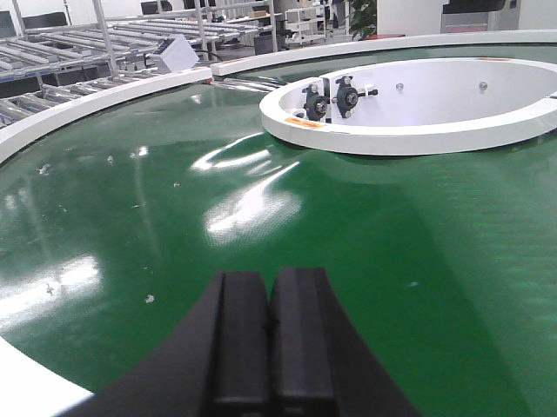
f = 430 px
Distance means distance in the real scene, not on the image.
The distance from point (117,364) to point (160,192) is 311 millimetres.
The distance from point (225,222) to point (274,62) is 1142 millimetres.
The distance from point (511,82) to point (216,344) is 1049 millimetres.
Seen from the camera, point (511,82) lies at a depth of 949 millimetres.
